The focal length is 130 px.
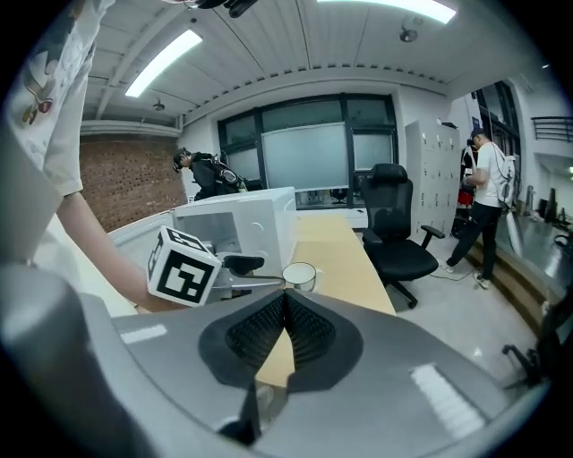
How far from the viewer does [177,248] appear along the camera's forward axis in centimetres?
11.5

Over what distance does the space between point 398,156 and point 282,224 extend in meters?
2.434

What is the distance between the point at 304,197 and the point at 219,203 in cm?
223.4

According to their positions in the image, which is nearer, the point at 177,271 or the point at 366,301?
the point at 177,271

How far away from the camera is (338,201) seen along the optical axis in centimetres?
237.0

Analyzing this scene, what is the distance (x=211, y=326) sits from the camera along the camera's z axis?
2.05 inches

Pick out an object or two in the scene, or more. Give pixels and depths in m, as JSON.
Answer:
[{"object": "cup", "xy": [300, 275], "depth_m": 0.287}]

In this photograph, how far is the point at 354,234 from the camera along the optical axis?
0.622m

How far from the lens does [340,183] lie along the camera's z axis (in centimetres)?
217.2

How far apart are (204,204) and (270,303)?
0.388 m

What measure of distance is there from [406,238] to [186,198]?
3.905 meters

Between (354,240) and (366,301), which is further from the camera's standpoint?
(354,240)

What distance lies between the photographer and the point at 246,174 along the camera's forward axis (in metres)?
2.484

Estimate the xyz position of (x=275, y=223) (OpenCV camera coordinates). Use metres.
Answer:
(-0.028, -0.007, 0.323)

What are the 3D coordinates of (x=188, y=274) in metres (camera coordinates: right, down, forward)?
(-0.107, 0.052, 0.123)

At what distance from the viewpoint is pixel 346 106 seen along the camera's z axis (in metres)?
1.652

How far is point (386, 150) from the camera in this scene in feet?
5.713

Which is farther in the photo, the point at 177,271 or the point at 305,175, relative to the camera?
the point at 305,175
